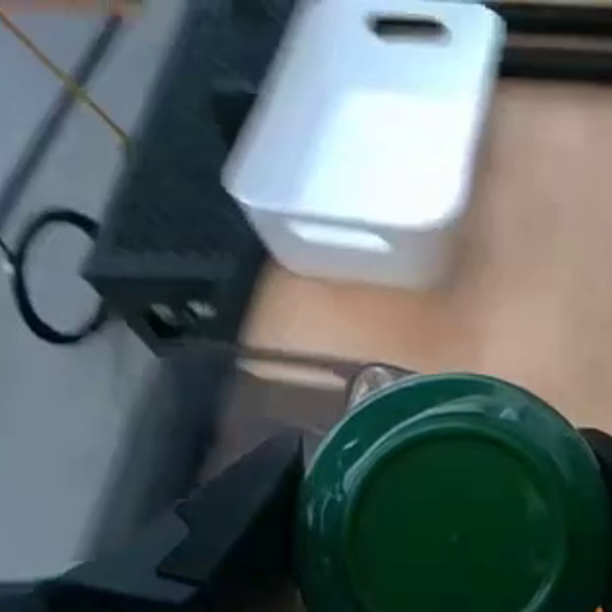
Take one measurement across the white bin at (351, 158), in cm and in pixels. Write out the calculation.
Real span ≈ 14.2 cm
Opposite edges: (254, 109), (475, 158)
Apparent span = √((475 - 254)² + (158 - 109)²) = 226 px
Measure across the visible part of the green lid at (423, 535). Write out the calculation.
Real span ≈ 4.1 cm
Opposite edges: (297, 535), (609, 535)
Apparent span = 609 - 297 = 312 px
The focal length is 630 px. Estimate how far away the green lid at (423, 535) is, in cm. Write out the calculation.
Depth = focal length × real span / apparent span = 630 × 4.1 / 312 = 8.3 cm
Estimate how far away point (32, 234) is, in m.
1.192
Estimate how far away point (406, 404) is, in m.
0.083
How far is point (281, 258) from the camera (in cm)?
40.9
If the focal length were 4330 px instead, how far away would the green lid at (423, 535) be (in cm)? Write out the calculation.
Depth = focal length × real span / apparent span = 4330 × 4.1 / 312 = 56.9 cm
